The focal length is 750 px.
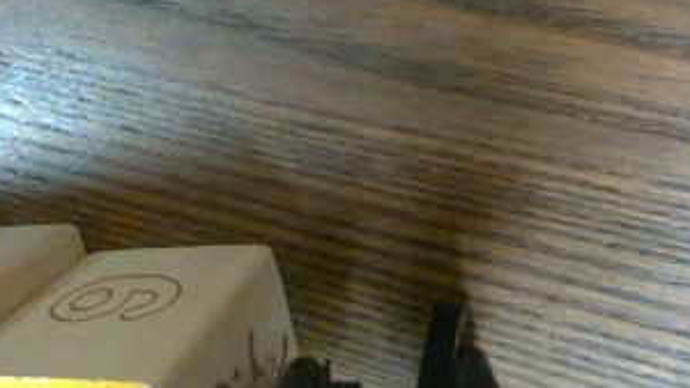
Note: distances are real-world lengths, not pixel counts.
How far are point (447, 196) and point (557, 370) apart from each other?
27 millimetres

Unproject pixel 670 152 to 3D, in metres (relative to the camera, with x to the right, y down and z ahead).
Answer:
(0.036, -0.005, 0.083)

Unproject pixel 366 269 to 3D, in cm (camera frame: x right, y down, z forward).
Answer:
(0.3, 1.0, 10.0)

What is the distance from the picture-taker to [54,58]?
101mm

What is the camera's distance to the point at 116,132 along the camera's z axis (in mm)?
103

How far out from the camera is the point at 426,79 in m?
0.087

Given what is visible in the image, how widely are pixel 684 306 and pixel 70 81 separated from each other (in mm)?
84

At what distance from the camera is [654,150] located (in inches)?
3.26

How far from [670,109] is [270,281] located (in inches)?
2.11

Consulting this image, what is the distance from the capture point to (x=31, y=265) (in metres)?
0.103

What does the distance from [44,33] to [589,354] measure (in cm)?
8.3

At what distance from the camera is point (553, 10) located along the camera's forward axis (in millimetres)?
80

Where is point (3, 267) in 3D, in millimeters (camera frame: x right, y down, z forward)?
(-45, 10, 99)

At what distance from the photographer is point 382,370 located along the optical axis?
105 millimetres

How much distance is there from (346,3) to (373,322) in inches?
1.69

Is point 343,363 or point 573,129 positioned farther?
point 343,363

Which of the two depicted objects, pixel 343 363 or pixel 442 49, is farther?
pixel 343 363

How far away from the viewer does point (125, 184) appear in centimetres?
10.6

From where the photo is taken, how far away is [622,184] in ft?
0.280

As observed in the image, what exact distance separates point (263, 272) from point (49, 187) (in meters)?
0.037
